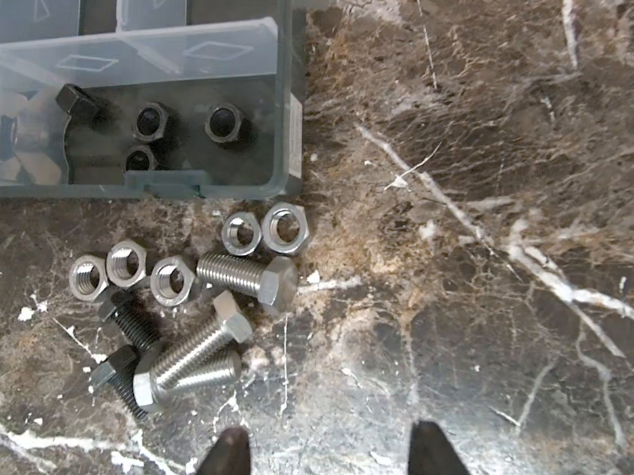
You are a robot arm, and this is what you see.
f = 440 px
Q1. need to line up on the black nut at (224, 120), how much each way
Use m.
A1. 0.054 left and 0.016 up

Q2. How far are you from the silver screw at (268, 284)? Measure from the fingertips. Use m. Leave out the unit.
A2. 0.117

Q3. How much reach is still needed along the approach axis to get level with the black nut at (224, 120), in m? Leave out the unit.
A3. 0.167

